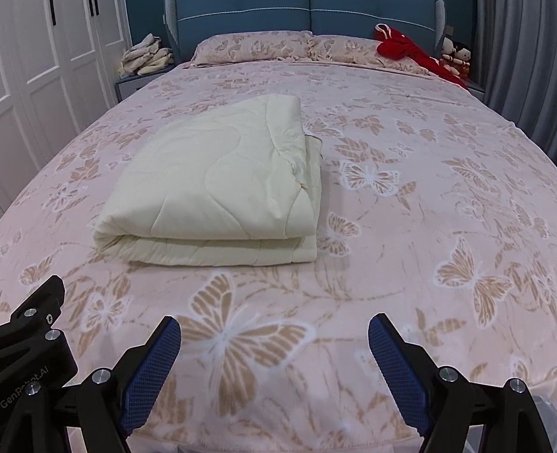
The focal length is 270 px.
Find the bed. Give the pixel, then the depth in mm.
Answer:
(426, 216), 366 mm

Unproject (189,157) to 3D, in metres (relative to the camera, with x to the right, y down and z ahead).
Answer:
(-0.099, -0.078, 0.288)

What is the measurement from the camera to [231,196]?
254mm

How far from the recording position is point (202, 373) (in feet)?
0.71

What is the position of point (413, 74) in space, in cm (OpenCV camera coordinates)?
(73.7, -85.3, 120.2)

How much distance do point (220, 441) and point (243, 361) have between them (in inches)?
3.16

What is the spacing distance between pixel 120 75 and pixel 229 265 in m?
2.10

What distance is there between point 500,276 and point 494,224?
122mm

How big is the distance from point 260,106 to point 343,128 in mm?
290

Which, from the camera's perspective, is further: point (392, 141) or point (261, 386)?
point (392, 141)

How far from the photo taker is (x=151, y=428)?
17.6 centimetres

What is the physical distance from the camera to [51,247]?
0.34 metres

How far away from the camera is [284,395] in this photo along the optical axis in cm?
20.4

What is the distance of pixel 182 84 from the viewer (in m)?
1.01

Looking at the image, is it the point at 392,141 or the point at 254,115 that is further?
the point at 392,141

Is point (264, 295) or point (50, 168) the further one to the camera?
point (50, 168)

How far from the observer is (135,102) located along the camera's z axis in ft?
2.91

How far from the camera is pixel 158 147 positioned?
31.6cm
